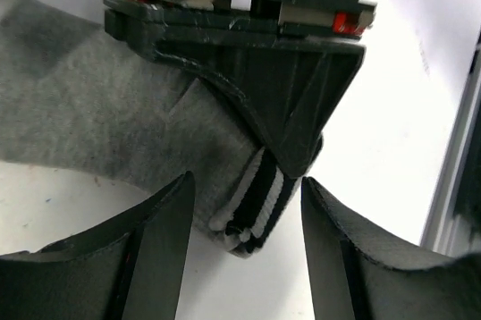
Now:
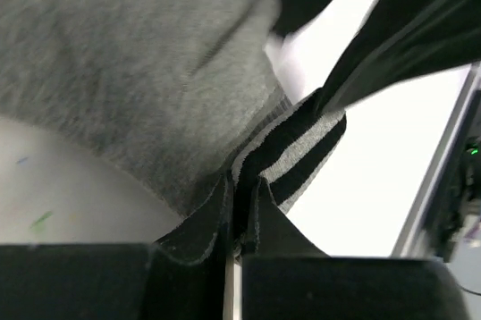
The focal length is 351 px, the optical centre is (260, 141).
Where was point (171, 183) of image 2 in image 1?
hidden
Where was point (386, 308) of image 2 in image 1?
on the gripper
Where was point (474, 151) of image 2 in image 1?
out of view
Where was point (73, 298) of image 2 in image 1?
on the gripper
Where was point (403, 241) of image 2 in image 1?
[433, 229]
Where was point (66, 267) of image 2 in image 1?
on the gripper
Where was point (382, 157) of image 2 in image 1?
[379, 151]
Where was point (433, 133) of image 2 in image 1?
[441, 118]
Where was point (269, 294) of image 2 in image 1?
on the gripper
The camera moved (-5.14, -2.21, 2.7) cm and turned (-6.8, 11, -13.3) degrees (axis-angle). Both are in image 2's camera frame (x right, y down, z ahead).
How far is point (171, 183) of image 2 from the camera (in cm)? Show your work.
Match in image 1: hidden, so can't triangulate
Depth by eye ≈ 13.6 cm
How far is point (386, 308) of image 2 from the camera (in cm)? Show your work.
Match in image 1: it moves with the camera, so can't triangulate
Depth by eye ≈ 3.0 cm
